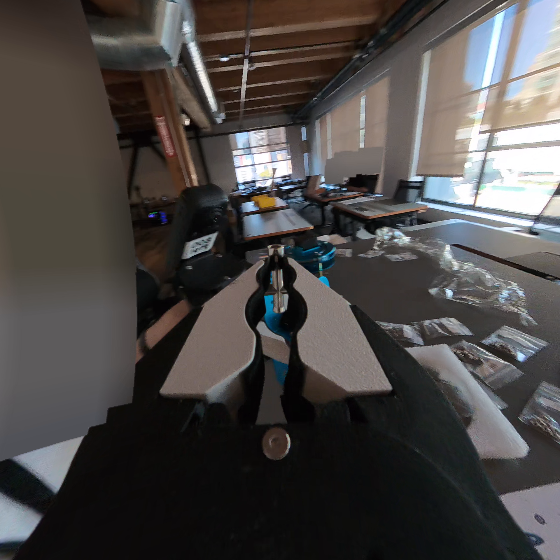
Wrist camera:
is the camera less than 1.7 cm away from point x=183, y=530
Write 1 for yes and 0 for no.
0
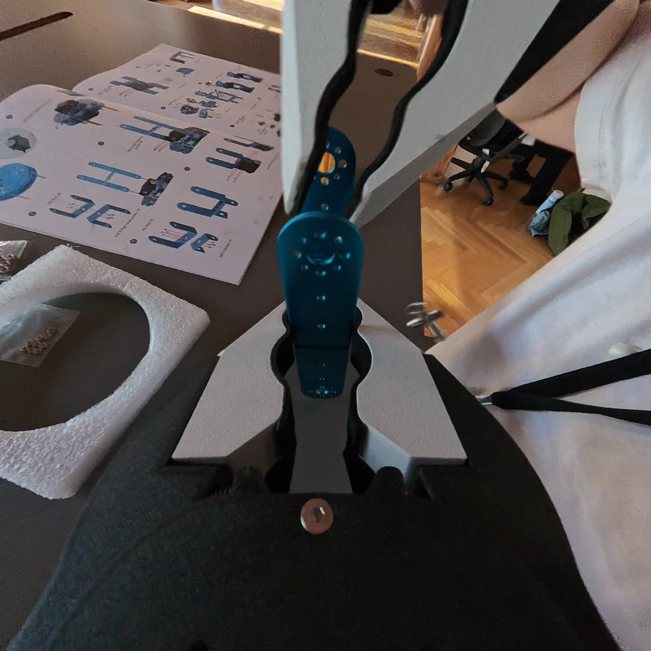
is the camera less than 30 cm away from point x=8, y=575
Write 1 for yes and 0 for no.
1
